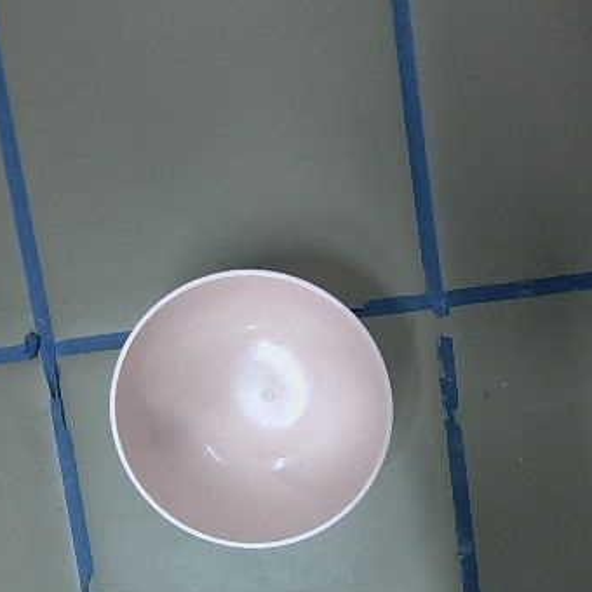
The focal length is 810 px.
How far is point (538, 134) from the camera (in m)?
0.469
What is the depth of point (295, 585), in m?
0.508
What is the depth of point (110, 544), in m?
0.508
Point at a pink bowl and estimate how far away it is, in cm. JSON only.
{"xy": [249, 396], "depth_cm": 48.6}
